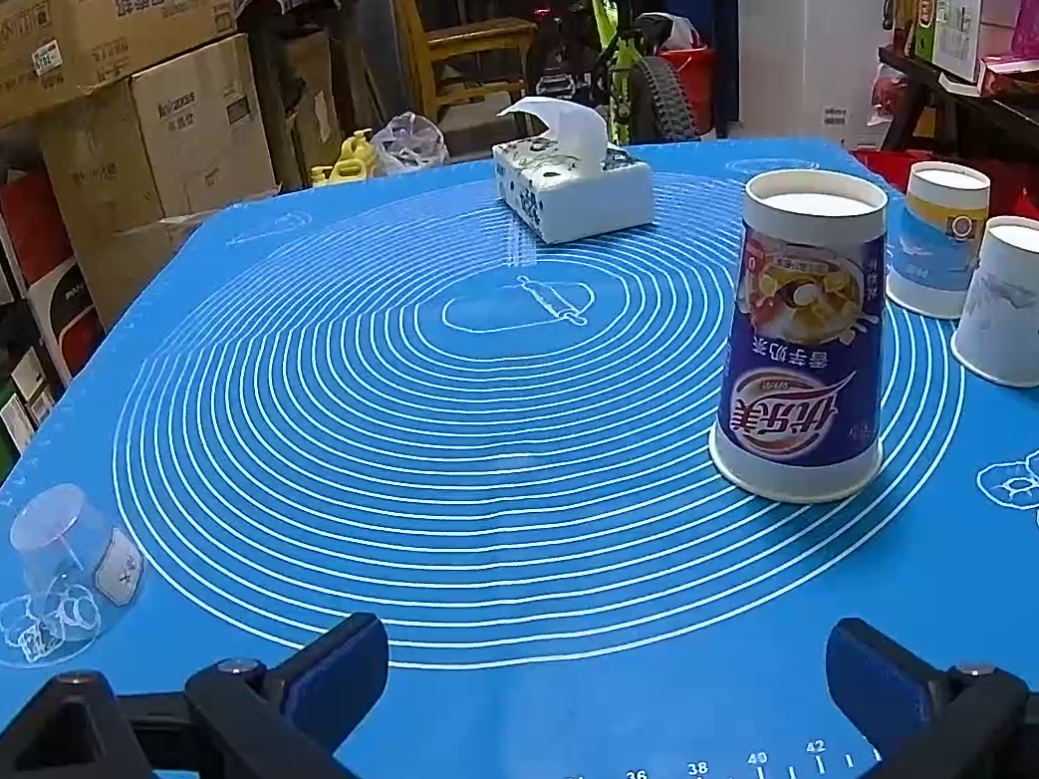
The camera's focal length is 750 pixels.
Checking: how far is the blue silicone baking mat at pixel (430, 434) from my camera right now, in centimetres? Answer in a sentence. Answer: The distance between the lens and the blue silicone baking mat at pixel (430, 434) is 36.6 centimetres.
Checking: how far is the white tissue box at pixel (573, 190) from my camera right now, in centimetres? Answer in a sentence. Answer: The distance between the lens and the white tissue box at pixel (573, 190) is 51.5 centimetres.
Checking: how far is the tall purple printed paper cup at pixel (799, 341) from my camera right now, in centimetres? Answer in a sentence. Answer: The distance between the lens and the tall purple printed paper cup at pixel (799, 341) is 27.4 centimetres.
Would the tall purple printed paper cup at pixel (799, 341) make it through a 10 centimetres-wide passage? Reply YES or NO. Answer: YES
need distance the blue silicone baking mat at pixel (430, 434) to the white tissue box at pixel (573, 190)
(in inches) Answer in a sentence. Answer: The distance from the blue silicone baking mat at pixel (430, 434) to the white tissue box at pixel (573, 190) is 9.5 inches.
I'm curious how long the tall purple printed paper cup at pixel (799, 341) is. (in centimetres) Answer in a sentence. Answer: From one end to the other, the tall purple printed paper cup at pixel (799, 341) is roughly 13.8 centimetres.
